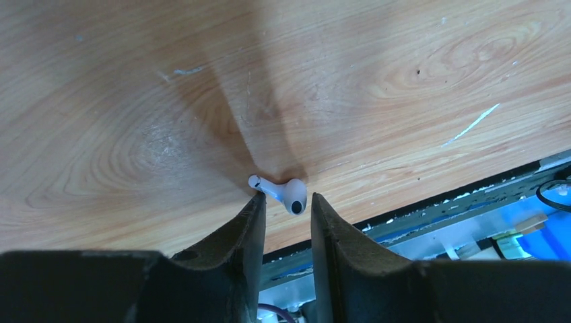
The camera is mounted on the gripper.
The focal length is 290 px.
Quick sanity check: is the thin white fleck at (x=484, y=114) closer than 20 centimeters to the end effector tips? Yes.
